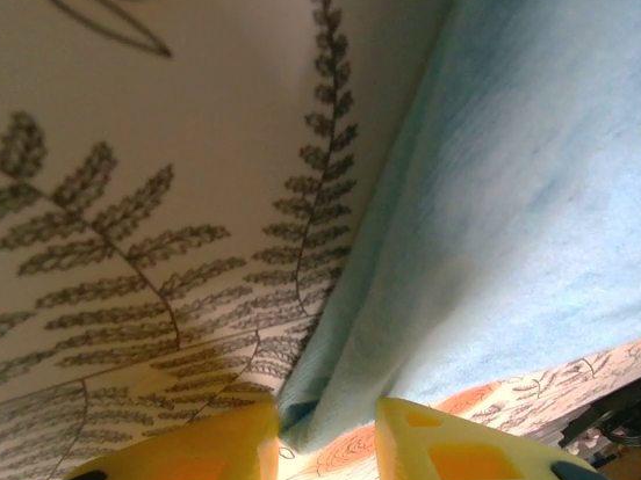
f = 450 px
Of the two, point (555,13) and point (398,320), which is closest to the camera?
Answer:
Point (555,13) is closer.
how much farther is point (433,284) compared to point (211,85)
Answer:
Close to 0.032 m.
What's the length of the vector from point (398,320) to point (555,13)?
Answer:
Around 0.048 m.
Find the distance between point (338,422) and the camera.
Answer:
Maybe 0.094 m.
